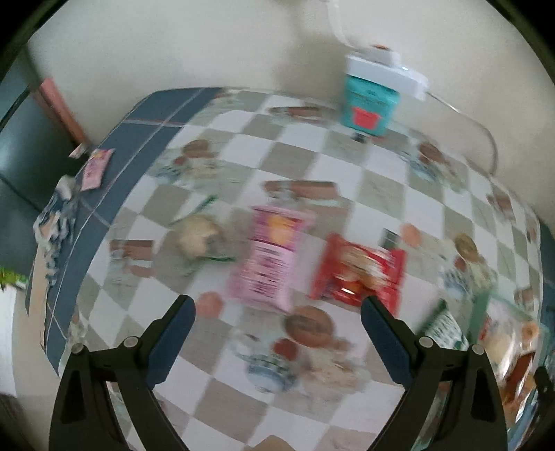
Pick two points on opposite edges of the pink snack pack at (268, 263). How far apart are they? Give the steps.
Physical span ≈ 9.9 cm
Edge pixels: (257, 305), (283, 208)
Apparent span = √((283 − 257)² + (305 − 208)²) = 100 px
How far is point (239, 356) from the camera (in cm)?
18.6
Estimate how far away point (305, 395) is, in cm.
16.6
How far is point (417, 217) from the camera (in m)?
0.230
